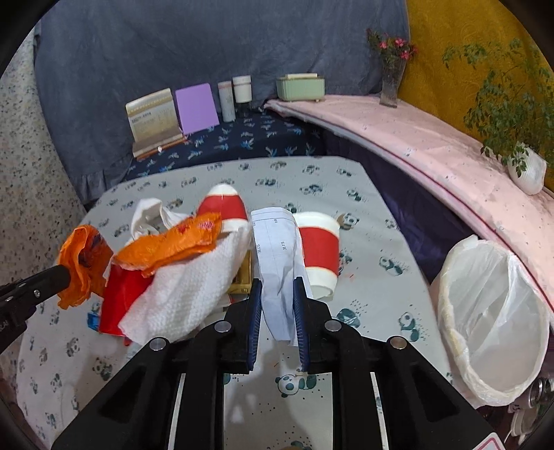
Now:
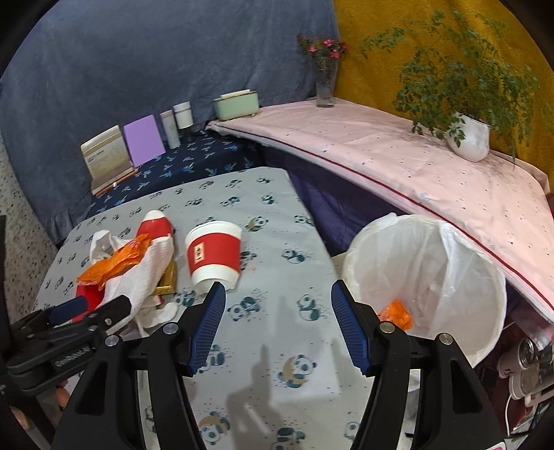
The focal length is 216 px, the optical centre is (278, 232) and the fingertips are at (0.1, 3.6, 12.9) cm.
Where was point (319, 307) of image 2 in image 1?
[418, 328]
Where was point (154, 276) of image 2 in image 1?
[233, 271]
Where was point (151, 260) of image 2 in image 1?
[233, 252]
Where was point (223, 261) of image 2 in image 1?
[325, 264]
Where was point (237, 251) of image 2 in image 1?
[336, 253]
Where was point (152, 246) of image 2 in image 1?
[234, 233]
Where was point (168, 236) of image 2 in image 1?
[245, 220]
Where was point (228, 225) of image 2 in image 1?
[327, 219]
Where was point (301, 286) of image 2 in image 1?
[401, 302]
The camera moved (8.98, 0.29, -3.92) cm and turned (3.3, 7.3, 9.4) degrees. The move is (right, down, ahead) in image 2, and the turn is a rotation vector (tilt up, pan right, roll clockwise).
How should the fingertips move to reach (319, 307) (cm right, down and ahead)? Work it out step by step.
In image 1: (418, 328)
Lens distortion: too large to triangulate
Depth ≈ 22.0 cm
Right of the camera ≈ 4.4 cm
Down from the camera ≈ 8.1 cm
Offset = (right, down, depth) - fingertips = (4.4, 8.1, 22.0) - (0.1, 3.6, 12.9) = (4.3, 4.5, 9.1) cm
Would closing now pinch that exact spot? no
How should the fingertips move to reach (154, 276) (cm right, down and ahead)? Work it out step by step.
In image 1: (233, 271)
Lens distortion: too large to triangulate
Depth ≈ 22.2 cm
Right of the camera ≈ -14.7 cm
Down from the camera ≈ 5.2 cm
Offset = (right, down, depth) - fingertips = (-14.7, 5.2, 22.2) - (0.1, 3.6, 12.9) = (-14.8, 1.6, 9.3) cm
Would closing now pinch that exact spot? no
